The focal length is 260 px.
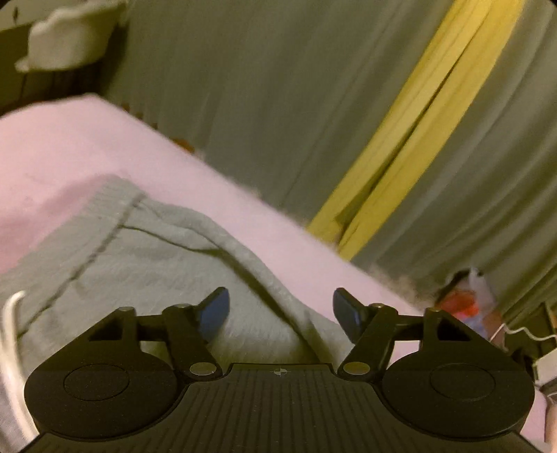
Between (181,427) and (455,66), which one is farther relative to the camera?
(455,66)

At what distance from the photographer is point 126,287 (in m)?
0.15

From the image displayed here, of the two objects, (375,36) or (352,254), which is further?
(352,254)

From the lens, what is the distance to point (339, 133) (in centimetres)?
82.3

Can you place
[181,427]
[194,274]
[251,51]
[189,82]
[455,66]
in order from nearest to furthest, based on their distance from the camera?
1. [181,427]
2. [194,274]
3. [455,66]
4. [251,51]
5. [189,82]

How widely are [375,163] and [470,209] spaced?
1.371ft

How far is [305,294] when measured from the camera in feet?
0.87

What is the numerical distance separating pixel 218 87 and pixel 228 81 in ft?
0.18

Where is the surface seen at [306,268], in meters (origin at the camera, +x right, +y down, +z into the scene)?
(0.029, 0.044, 0.295)

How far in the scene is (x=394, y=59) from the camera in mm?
621

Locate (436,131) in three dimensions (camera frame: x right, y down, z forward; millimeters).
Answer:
(514, -325, 700)

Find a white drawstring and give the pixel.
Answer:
(10, 335)

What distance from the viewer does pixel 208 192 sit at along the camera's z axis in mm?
306

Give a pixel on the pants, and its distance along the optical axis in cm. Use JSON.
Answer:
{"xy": [139, 258], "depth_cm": 16.6}

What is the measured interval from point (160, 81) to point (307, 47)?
675 mm

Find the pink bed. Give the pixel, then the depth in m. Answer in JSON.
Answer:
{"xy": [87, 153], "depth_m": 0.245}

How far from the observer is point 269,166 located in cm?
98.9

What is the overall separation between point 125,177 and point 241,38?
794 millimetres

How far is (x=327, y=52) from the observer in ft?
2.24

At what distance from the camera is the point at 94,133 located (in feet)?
0.91
